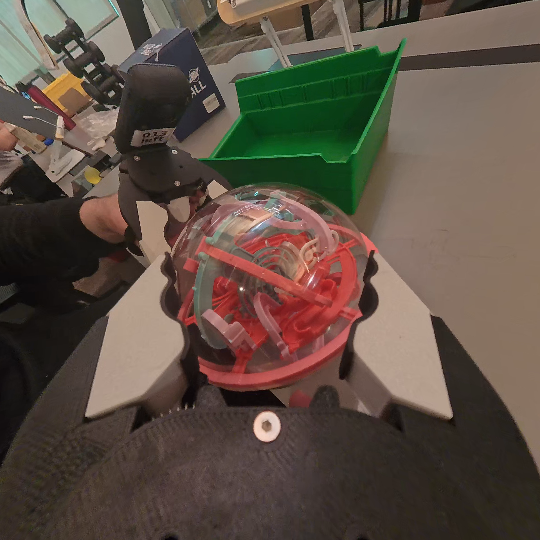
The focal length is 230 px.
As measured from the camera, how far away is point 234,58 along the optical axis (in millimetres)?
817

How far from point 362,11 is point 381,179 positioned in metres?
2.129

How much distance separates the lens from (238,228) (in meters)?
0.147

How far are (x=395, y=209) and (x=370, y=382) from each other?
0.280 metres

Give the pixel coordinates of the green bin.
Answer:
(306, 140)

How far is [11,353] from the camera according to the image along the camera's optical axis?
0.282 metres

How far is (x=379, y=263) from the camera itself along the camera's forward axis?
4.50 inches

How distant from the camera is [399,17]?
1.905m

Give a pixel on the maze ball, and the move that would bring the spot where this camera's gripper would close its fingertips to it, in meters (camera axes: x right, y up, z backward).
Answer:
(267,288), offset (-0.002, -0.026, 0.016)

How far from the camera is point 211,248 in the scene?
0.141 meters

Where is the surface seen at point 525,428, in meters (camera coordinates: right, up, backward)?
(0.183, -0.114, -0.163)

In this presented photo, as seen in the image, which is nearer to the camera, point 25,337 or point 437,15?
point 25,337

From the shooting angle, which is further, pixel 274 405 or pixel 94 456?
pixel 274 405

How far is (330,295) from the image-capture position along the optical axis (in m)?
0.135

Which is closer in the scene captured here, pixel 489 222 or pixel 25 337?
pixel 489 222

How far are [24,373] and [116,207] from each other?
0.228 m

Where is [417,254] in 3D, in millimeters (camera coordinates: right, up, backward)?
(163, 17, -250)

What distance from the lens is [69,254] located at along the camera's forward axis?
1.041ft

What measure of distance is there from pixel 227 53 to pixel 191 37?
3730mm
